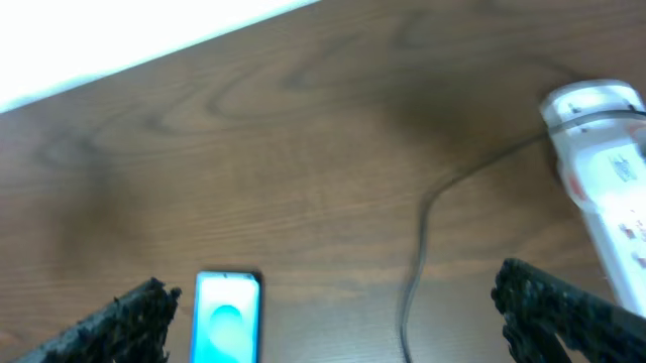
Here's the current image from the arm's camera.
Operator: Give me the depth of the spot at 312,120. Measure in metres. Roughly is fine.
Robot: ~0.37 m
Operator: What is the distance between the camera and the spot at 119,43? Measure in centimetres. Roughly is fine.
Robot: ~43 cm
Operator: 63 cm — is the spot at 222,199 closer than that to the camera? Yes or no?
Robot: yes
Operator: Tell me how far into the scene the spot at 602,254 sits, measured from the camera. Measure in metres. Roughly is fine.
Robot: ~0.27 m
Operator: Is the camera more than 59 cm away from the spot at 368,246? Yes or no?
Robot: no
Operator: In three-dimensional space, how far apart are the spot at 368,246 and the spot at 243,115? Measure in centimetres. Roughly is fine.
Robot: ~22 cm
